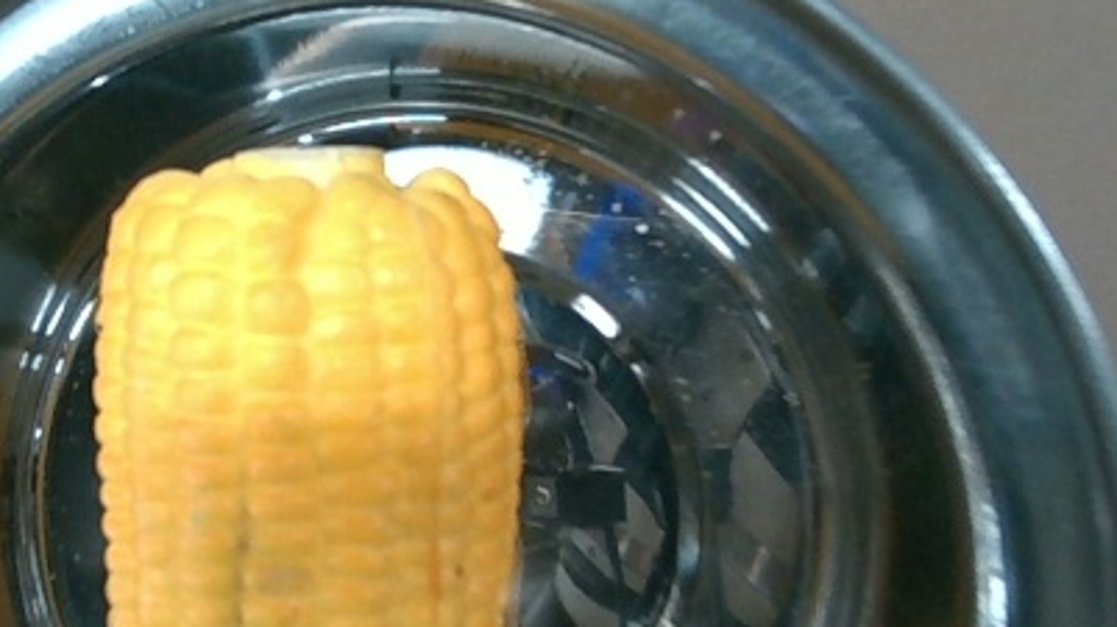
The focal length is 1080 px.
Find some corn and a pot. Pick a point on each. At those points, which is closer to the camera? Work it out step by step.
Corn: pixel (310, 360), depth ≈ 10.9 cm
Pot: pixel (842, 536), depth ≈ 21.1 cm
Compare the depths: 10.9 < 21.1
Answer: corn
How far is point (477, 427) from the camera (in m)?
0.118
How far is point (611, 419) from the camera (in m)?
0.248
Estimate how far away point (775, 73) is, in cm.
15.8
